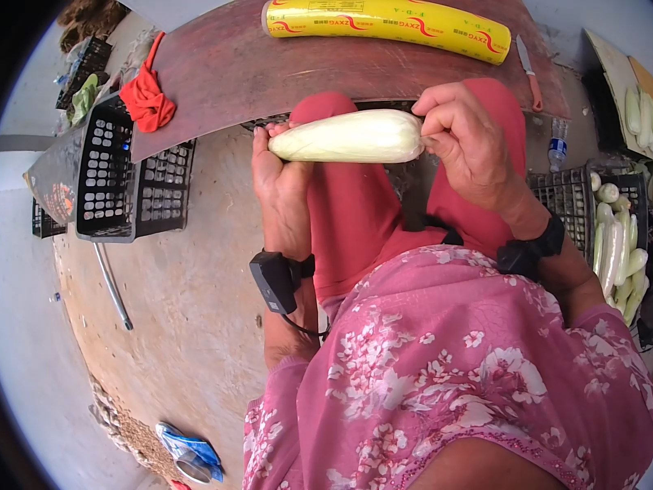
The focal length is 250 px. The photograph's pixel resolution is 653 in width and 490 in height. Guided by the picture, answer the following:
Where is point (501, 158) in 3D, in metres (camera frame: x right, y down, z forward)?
(0.129, -0.068, 0.147)

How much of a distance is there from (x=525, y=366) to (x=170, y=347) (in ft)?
3.981

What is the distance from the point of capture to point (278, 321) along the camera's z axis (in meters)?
0.318

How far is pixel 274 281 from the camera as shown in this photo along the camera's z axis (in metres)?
0.256

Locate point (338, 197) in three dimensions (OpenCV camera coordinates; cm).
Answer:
(1.5, -6.3, 32.7)

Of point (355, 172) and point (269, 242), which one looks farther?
point (355, 172)

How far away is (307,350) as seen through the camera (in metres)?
0.312

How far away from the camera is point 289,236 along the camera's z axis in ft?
0.945

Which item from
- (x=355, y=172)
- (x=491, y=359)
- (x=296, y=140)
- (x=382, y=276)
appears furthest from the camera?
(x=355, y=172)

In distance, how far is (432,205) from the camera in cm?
40.3

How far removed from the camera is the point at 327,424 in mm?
153

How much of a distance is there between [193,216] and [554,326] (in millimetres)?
940

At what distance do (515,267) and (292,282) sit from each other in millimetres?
243

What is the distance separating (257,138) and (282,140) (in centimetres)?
5.0

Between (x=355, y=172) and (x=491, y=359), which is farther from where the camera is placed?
(x=355, y=172)

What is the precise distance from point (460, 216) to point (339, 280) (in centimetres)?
21.1

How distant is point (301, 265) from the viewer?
0.942 ft

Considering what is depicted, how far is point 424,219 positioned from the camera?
1.474 ft

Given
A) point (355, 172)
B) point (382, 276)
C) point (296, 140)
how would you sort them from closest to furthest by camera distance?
point (296, 140), point (382, 276), point (355, 172)

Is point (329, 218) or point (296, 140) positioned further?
point (329, 218)

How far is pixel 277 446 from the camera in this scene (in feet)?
0.533

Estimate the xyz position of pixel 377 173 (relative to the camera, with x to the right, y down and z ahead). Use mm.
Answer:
(75, -109, 364)

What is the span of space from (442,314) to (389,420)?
10.8 cm
